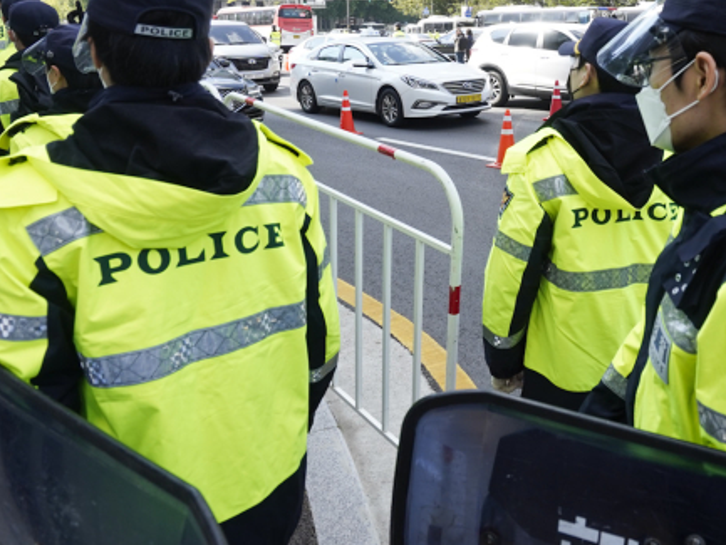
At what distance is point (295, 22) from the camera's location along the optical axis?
4349 centimetres

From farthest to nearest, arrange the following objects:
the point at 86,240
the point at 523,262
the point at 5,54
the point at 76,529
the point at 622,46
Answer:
the point at 5,54
the point at 523,262
the point at 622,46
the point at 86,240
the point at 76,529

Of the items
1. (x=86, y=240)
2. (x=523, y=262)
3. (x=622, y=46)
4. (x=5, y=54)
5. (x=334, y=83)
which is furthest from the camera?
(x=334, y=83)

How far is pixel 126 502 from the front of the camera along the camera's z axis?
3.70 feet

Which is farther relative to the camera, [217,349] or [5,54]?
[5,54]

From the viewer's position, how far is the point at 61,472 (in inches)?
48.0

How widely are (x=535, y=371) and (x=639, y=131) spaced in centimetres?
82

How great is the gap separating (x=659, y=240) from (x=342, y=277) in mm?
3752

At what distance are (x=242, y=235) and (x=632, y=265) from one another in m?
1.42

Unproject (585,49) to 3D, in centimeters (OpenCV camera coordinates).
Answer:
(71, -71, 261)

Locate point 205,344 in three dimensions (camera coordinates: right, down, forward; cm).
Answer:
(-30, 14, 159)

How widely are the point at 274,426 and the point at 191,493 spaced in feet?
2.41

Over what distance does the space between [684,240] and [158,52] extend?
1.02 meters

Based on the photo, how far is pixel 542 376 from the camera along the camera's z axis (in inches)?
105

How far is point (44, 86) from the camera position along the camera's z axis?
4.15m

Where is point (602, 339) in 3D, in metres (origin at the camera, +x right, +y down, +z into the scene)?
(0.73, 0.20, 2.53)

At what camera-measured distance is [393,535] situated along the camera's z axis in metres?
1.25

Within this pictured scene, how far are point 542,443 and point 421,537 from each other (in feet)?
0.78

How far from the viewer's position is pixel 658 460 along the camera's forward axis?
1117 mm

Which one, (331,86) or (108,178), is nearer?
(108,178)

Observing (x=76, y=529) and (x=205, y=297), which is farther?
(x=205, y=297)

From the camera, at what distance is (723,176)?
4.51 feet

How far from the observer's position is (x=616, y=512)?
1.14m
